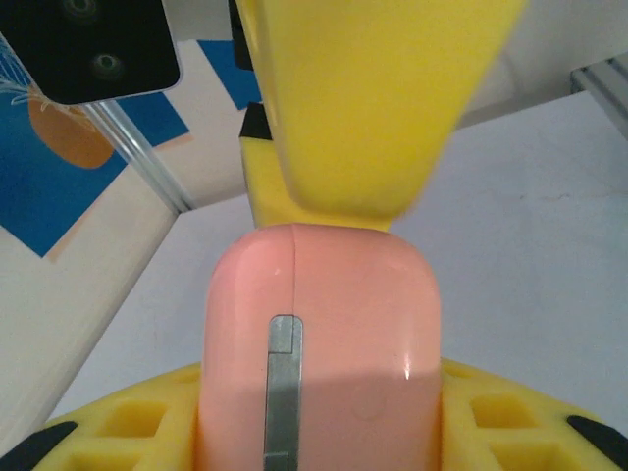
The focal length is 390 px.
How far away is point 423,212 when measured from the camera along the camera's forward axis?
0.46 m

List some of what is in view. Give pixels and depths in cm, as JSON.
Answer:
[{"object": "salmon-pink charging case", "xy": [324, 335], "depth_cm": 6.3}]

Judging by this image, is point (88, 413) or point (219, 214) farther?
point (219, 214)

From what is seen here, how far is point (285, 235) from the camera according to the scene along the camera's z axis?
0.07 meters

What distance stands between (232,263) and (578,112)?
1.788 feet

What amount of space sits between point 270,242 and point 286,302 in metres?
0.01

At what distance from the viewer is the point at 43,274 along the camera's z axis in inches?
21.91

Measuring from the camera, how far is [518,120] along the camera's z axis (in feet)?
1.66

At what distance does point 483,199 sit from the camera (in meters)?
0.43

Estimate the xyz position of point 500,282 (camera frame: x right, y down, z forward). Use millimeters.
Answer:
(169, 43, 347)

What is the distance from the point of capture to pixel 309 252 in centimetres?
6.5

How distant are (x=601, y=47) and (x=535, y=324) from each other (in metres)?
0.43

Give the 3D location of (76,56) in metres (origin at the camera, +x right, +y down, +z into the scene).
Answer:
(-0.070, -0.052, 0.112)

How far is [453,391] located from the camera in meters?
0.07

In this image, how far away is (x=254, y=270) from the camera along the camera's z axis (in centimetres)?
6.3

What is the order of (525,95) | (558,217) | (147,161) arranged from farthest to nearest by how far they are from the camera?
1. (147,161)
2. (525,95)
3. (558,217)

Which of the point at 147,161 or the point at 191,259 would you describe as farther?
the point at 147,161

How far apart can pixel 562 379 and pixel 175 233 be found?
2.103 feet
